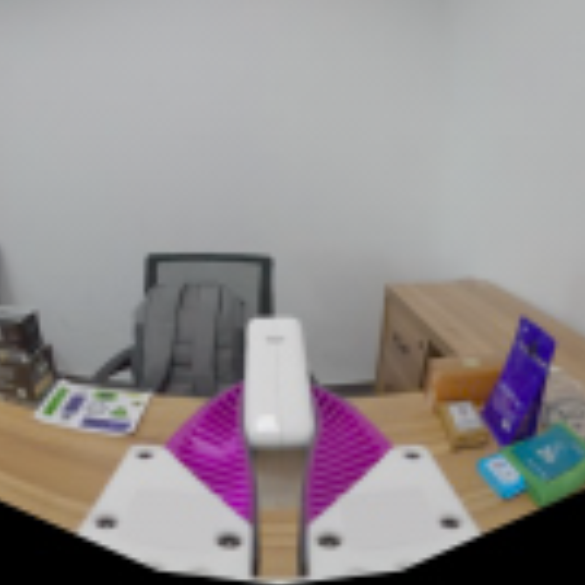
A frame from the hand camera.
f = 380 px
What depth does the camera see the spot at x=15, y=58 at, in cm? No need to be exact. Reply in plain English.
The spot at x=15, y=58 appears at a camera distance of 124 cm.
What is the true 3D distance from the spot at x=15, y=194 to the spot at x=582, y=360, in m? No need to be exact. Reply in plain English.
Between the spot at x=15, y=194 and the spot at x=582, y=360, the distance is 2.29 m.
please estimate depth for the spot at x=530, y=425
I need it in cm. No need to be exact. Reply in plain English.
The range from the camera to the spot at x=530, y=425 is 49 cm.
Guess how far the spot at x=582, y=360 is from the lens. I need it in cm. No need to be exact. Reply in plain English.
The distance between the lens and the spot at x=582, y=360 is 74 cm.
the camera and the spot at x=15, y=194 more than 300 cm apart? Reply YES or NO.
NO
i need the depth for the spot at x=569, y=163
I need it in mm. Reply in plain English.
The distance between the lens and the spot at x=569, y=163 is 906 mm.
